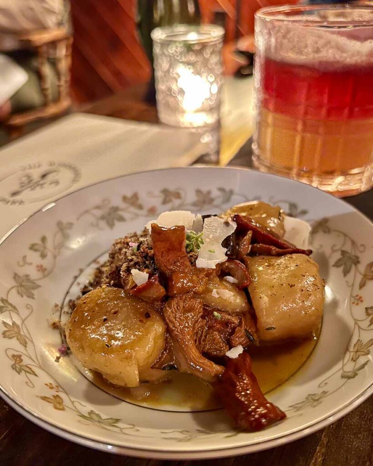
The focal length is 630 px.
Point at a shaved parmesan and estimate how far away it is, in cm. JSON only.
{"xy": [214, 241], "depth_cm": 33.3}
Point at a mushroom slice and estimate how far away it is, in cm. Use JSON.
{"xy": [186, 334], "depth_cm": 31.2}
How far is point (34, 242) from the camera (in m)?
0.369
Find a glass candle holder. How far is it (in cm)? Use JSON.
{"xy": [188, 74], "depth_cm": 55.6}
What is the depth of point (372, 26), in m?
0.391
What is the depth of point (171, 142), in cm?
53.4
